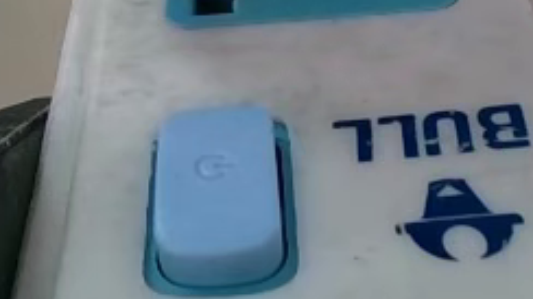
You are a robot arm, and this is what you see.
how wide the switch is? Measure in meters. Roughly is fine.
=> The switch: about 0.01 m.
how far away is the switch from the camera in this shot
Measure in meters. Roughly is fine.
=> 0.07 m or so.
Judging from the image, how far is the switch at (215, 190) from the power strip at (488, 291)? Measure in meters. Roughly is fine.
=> Best guess: 0.02 m.
